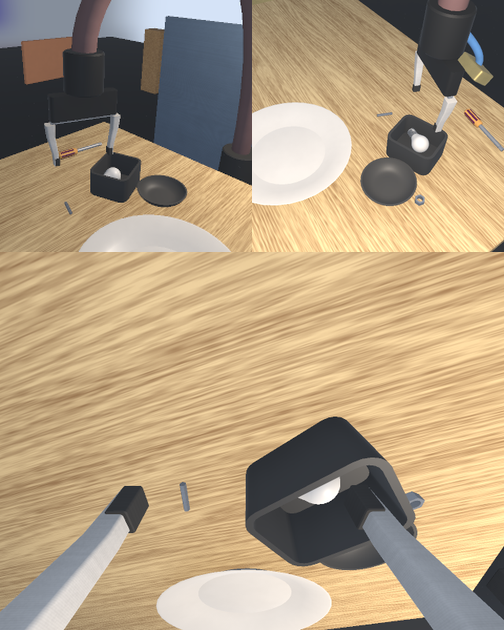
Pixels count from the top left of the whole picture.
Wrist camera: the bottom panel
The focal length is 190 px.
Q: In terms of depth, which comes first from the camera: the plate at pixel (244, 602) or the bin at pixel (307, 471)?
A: the bin
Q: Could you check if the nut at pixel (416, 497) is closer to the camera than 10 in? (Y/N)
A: Y
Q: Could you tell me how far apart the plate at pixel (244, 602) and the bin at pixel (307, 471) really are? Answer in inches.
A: about 12.2 in
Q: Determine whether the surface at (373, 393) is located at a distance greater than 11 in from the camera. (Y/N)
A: N
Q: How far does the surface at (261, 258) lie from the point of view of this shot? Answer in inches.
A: about 3.9 in
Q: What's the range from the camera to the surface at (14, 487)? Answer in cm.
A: about 17.6 cm
